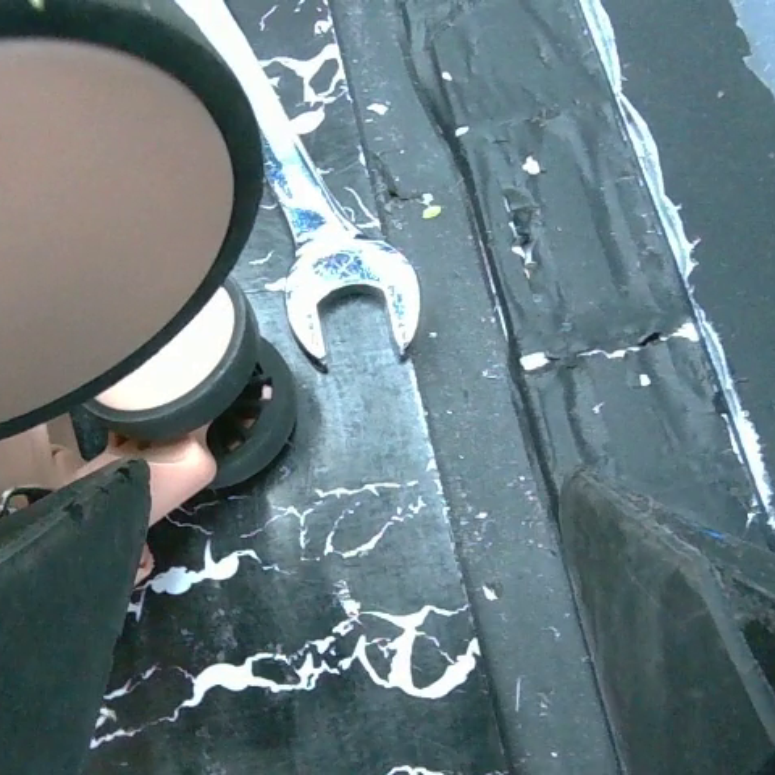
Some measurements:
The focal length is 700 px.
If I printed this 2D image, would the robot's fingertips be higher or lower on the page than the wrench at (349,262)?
lower
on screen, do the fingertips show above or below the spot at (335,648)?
above
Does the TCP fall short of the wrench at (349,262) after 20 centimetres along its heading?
no
